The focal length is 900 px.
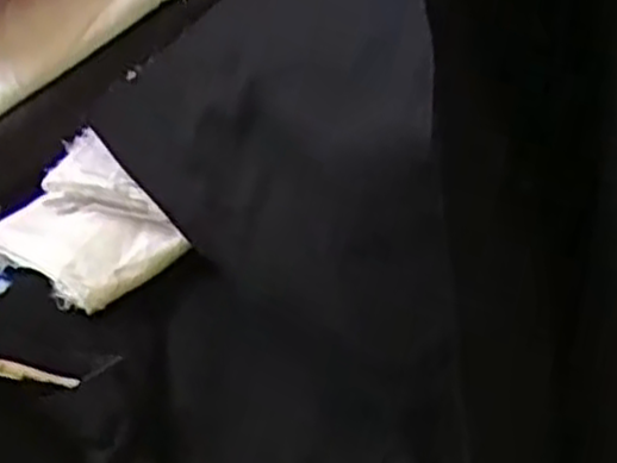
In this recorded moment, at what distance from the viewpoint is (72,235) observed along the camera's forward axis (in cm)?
52.1

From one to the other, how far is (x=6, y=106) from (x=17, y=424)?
24.5 cm

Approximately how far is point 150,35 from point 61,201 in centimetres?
15.7

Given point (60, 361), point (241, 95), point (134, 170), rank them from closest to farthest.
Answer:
point (241, 95) < point (60, 361) < point (134, 170)

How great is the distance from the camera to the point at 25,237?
1.727ft

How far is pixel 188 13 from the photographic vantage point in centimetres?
65.0

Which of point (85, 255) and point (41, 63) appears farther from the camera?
point (41, 63)

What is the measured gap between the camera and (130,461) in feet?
1.437

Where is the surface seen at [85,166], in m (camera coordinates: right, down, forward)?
(-0.131, -0.039, 0.533)

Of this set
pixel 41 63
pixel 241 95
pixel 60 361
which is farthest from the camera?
pixel 41 63

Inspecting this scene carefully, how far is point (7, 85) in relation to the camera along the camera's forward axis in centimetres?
60.3

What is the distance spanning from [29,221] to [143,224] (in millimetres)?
76

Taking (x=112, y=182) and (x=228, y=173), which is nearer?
(x=228, y=173)

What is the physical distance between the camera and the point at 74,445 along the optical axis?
437 millimetres

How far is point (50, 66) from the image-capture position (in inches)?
24.12

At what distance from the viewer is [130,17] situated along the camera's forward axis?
63.3cm

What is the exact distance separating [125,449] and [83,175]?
0.170 meters

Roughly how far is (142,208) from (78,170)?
1.86 inches

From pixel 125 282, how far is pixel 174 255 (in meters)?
0.031

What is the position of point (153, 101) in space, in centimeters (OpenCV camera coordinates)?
(-8.6, -7.2, 49.9)

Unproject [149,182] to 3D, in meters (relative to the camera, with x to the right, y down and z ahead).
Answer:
(-0.088, -0.027, 0.501)

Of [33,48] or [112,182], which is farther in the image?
[33,48]

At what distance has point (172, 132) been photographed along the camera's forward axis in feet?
1.562
